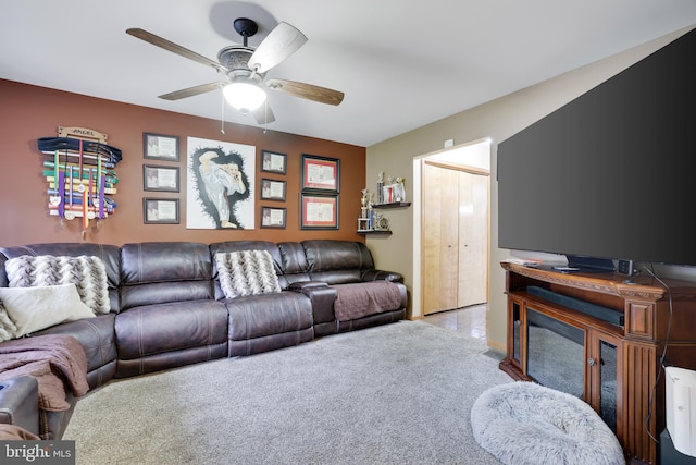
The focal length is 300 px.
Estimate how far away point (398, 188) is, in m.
4.105
